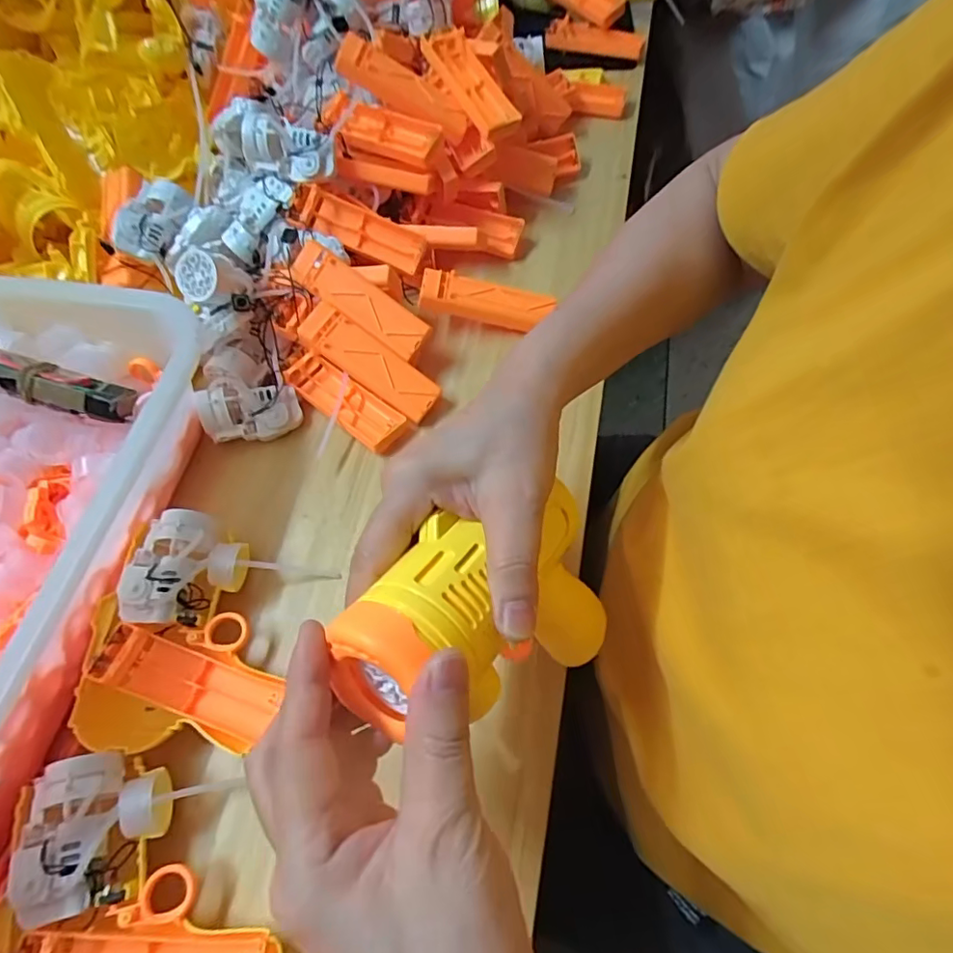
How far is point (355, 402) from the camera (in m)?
0.41
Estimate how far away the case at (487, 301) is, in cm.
44.0
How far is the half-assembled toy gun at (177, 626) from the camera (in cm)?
32.9
